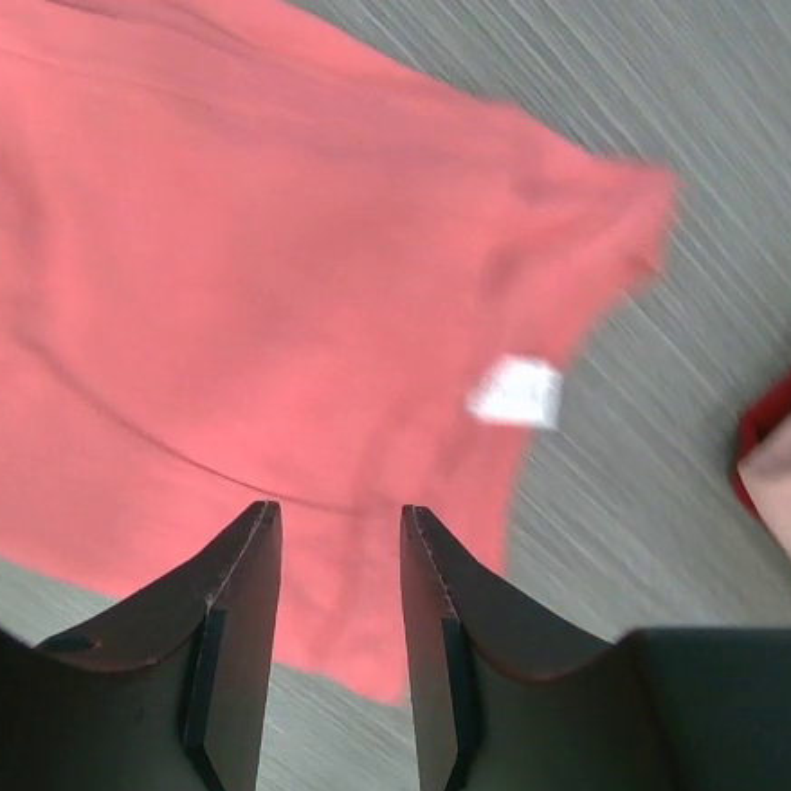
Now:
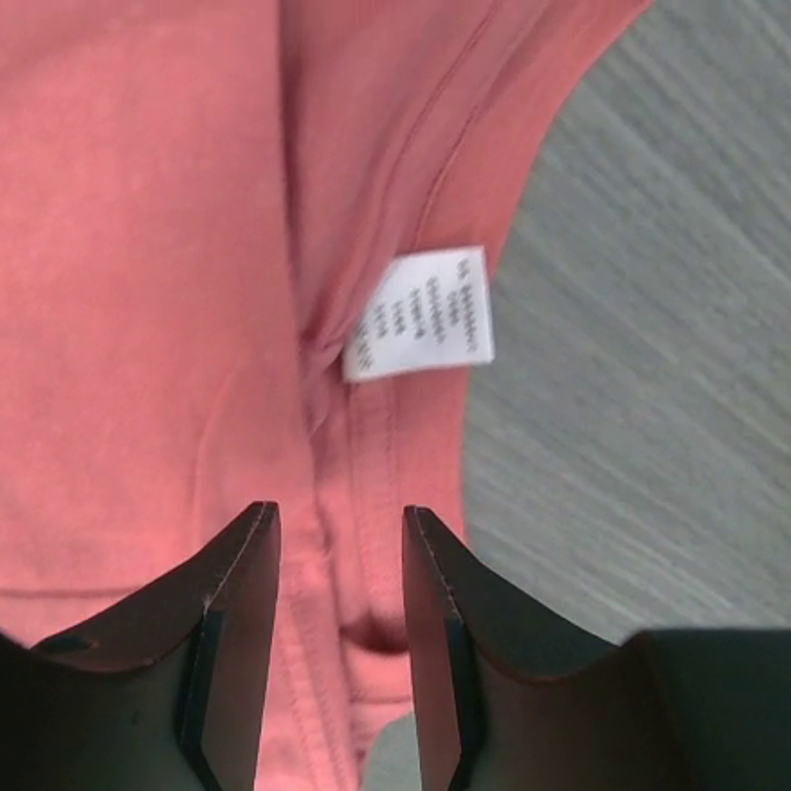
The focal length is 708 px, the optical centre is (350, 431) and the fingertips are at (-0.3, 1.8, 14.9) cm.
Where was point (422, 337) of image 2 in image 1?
[511, 402]
